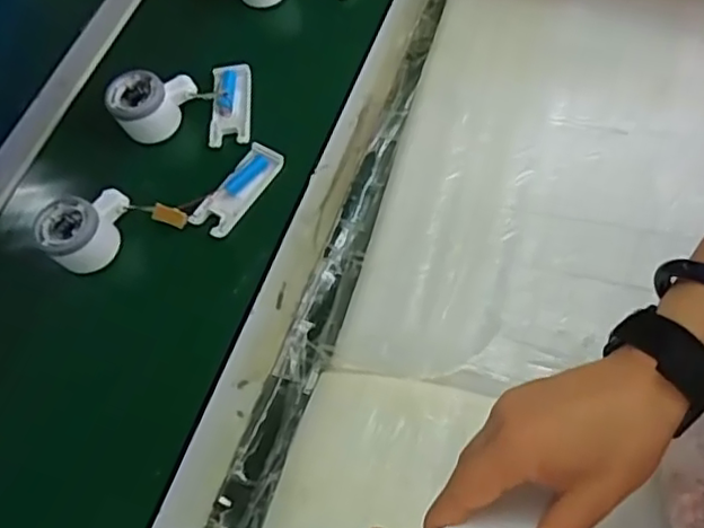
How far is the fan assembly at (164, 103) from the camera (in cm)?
69.3
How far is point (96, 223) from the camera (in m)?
0.613
